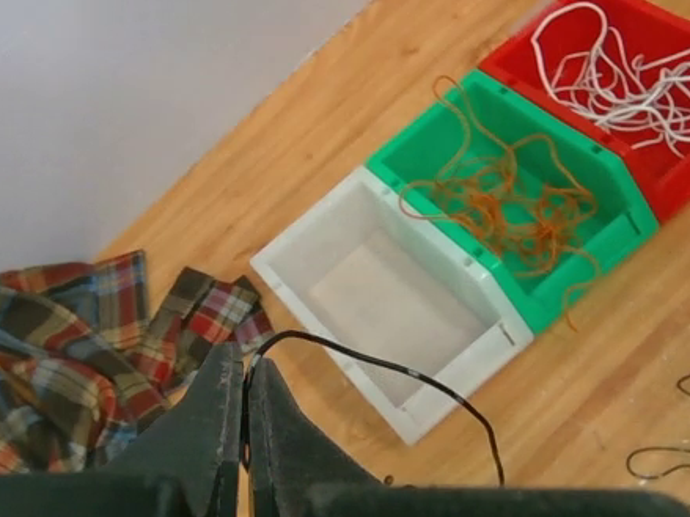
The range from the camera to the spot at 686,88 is 0.565 m.
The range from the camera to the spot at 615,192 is 0.515 m.
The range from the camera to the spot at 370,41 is 0.723 m.
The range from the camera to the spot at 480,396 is 0.527 m.
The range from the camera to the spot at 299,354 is 0.579 m.
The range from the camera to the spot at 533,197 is 0.568 m.
